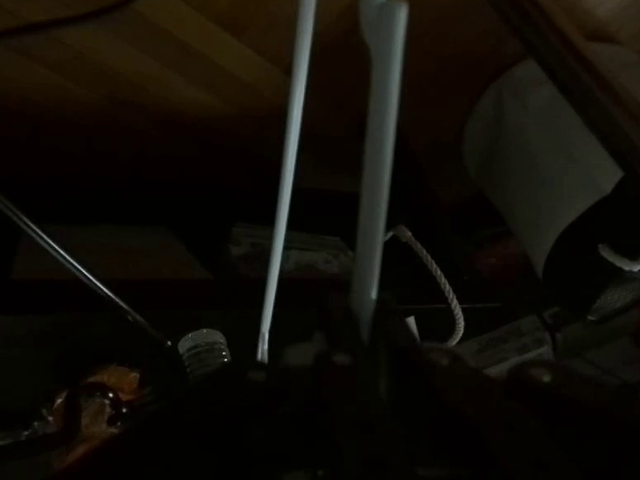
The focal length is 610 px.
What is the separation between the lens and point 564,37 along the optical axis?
36.7 cm

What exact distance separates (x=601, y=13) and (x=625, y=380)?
910mm

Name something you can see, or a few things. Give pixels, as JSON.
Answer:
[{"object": "white hanger", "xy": [379, 146]}]

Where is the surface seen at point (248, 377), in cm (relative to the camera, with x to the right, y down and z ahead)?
(-1.4, 2.7, 11.5)

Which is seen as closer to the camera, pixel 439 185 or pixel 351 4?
pixel 351 4

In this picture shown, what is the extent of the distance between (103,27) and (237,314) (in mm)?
459

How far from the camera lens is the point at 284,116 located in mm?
1084

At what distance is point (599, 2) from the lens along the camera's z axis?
1173 millimetres

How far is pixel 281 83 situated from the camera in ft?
3.382

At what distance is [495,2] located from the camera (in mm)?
416

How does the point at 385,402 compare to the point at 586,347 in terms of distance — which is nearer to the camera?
the point at 385,402

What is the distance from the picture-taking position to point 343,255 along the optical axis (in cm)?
99.7

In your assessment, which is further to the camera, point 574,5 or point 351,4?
point 574,5

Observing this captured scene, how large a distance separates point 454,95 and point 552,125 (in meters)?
0.191

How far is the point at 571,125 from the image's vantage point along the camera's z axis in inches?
42.78

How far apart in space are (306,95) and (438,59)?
0.804 feet

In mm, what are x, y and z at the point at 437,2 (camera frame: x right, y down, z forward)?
(185, -385, 1031)

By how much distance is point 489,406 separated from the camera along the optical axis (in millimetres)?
106
